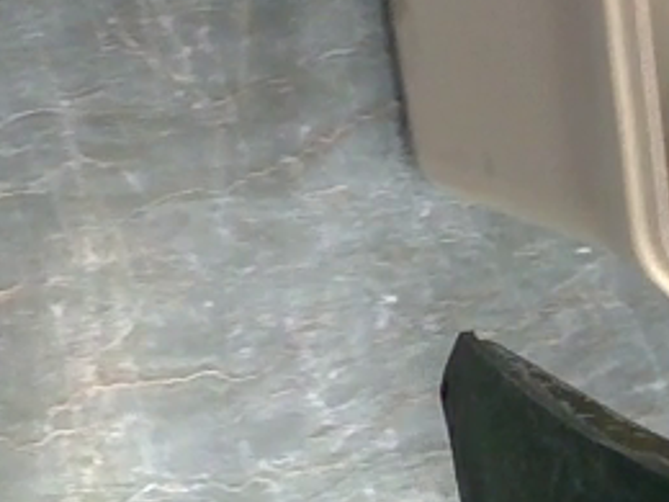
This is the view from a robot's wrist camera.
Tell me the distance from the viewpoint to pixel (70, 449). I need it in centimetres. 29.3 cm
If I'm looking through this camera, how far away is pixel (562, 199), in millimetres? 259 mm
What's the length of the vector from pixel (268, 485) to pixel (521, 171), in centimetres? 11.8 cm
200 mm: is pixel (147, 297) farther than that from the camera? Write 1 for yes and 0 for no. 1
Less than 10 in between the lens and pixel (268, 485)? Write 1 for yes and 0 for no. 0
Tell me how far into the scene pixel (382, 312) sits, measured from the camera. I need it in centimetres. 33.4 cm
